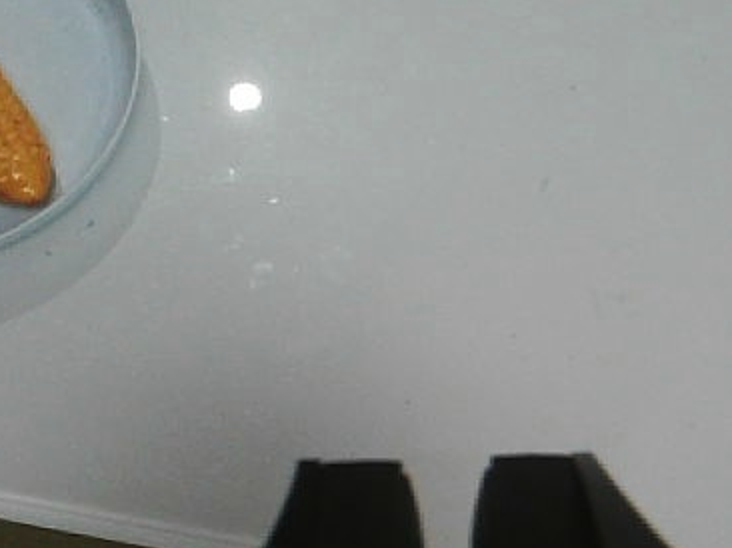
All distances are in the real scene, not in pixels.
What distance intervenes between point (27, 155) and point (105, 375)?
0.314ft

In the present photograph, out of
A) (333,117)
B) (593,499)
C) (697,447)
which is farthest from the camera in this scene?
(333,117)

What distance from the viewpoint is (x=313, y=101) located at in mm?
454

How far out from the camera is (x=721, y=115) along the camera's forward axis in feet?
1.476

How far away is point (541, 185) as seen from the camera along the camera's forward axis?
0.437 meters

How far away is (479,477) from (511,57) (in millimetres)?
199

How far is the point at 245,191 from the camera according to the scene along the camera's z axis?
1.435 feet

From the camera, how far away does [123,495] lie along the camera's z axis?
15.29 inches

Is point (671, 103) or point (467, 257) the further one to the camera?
point (671, 103)

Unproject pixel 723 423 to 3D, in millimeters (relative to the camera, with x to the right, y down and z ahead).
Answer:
(145, 61, 395)

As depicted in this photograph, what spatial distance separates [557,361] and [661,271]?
63 mm

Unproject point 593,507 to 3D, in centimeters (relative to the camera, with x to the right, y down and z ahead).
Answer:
(2.3, 2.3, 9.8)

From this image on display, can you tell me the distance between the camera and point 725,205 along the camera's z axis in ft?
1.418

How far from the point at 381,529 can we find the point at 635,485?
31.4cm

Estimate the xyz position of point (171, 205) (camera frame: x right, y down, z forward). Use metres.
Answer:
(-0.084, -0.030, 0.435)

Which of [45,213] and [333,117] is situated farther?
[333,117]

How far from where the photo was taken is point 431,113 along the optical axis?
451 mm

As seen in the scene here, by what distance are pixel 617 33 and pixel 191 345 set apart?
0.813 ft

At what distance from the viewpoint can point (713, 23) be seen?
470mm

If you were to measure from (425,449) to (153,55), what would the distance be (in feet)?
0.731

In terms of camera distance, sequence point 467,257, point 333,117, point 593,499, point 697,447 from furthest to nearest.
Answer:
1. point 333,117
2. point 467,257
3. point 697,447
4. point 593,499

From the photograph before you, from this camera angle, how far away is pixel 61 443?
39.6cm
